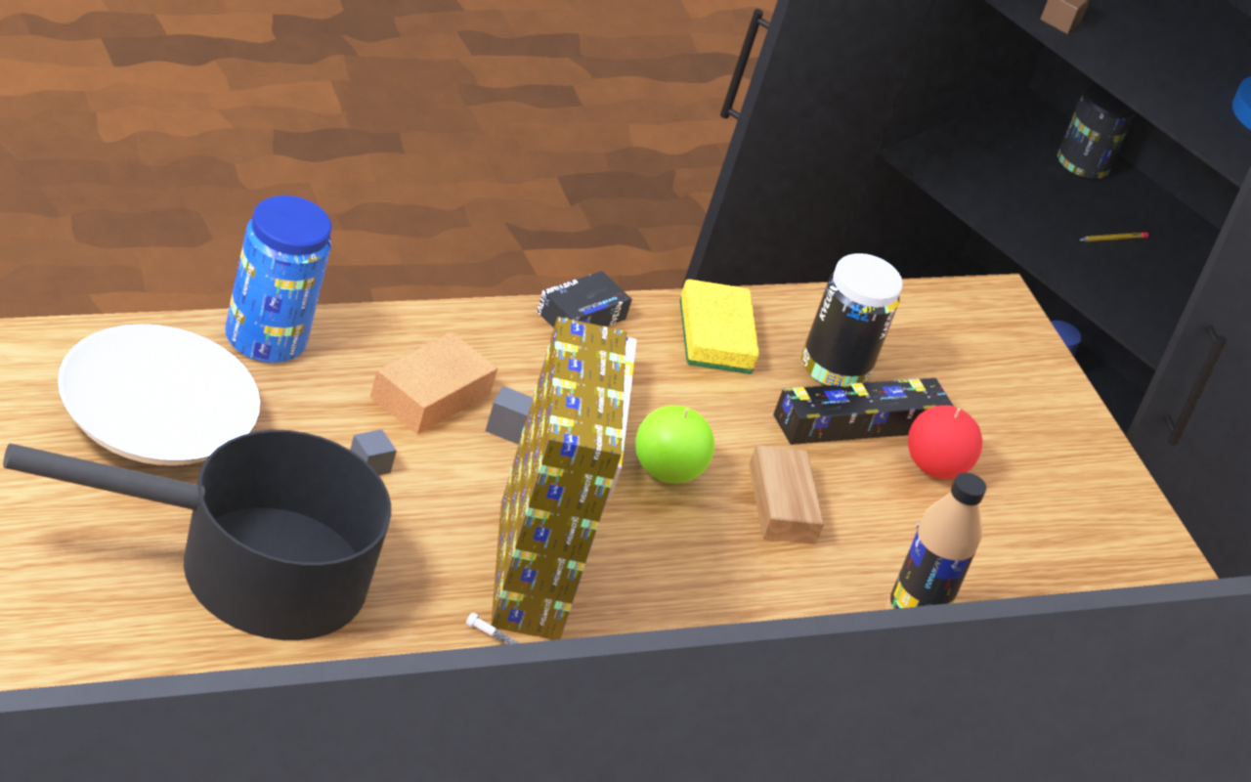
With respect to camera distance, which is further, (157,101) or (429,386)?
(157,101)

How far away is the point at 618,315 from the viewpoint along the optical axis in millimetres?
3260

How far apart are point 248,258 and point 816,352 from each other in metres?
0.596

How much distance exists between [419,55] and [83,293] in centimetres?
78.4

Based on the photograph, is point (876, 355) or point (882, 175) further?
point (882, 175)

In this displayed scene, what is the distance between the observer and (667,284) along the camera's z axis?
14.456ft

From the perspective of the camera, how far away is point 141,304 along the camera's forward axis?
13.466ft

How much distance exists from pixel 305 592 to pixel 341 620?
0.067 m

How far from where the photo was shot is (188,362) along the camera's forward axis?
303.2 centimetres

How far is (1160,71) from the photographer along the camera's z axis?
399.7 centimetres

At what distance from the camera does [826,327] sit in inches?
127.40

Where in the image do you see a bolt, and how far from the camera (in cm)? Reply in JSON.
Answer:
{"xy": [489, 629], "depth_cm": 287.8}

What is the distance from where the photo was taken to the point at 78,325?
10.048 feet

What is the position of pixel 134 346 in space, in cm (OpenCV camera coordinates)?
(-45.7, -4.1, 302.3)

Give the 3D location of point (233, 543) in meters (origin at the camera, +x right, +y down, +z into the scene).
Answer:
(-0.333, 0.130, 2.760)

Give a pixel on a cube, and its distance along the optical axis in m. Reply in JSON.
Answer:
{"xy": [374, 450], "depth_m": 2.988}

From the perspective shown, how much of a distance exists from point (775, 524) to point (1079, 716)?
42.1cm

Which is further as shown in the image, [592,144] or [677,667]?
[592,144]

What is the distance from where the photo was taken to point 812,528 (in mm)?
3071
